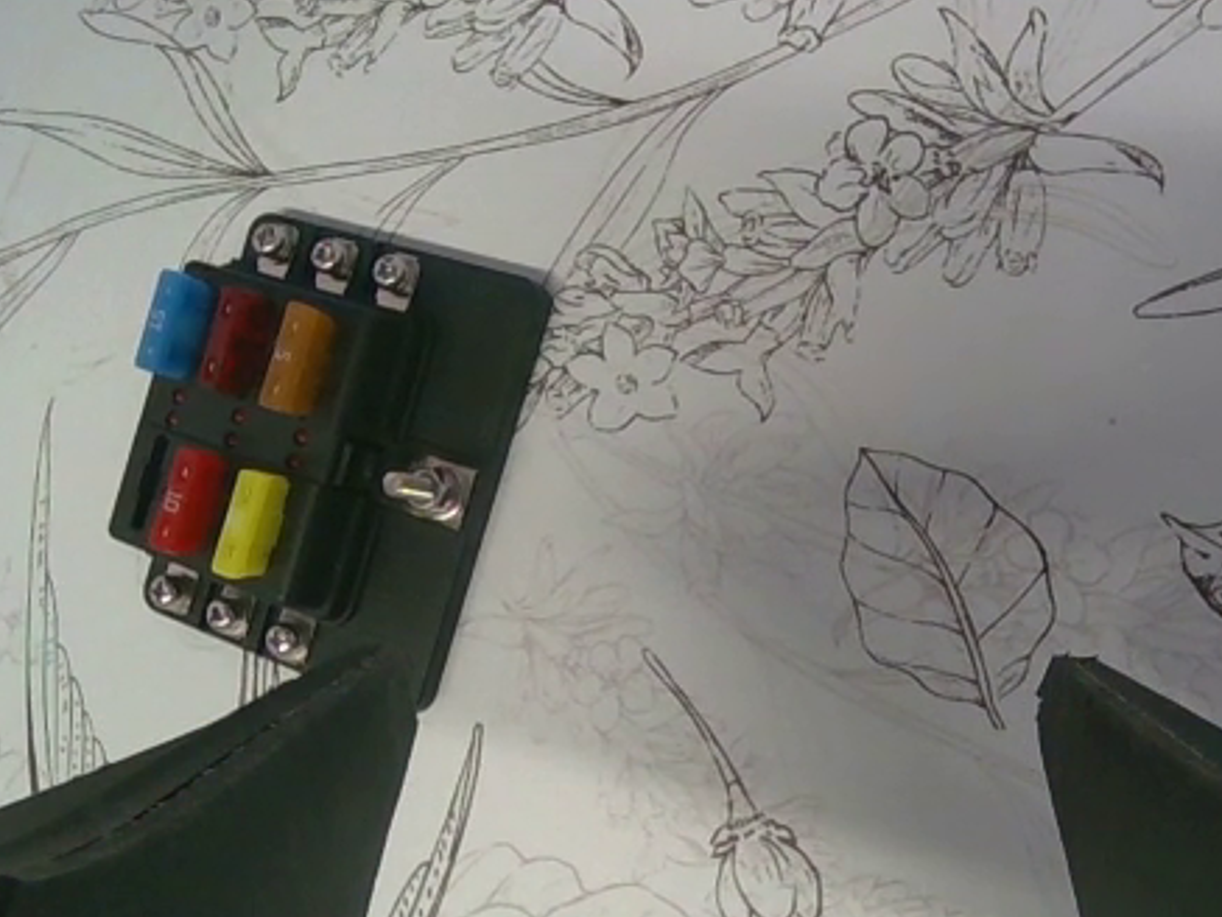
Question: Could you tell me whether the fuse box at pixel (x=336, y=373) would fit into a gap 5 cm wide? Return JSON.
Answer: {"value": false}

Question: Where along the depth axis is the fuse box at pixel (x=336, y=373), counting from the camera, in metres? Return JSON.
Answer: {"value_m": 0.196}

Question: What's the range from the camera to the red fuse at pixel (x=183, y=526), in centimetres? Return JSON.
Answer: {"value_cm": 19.6}

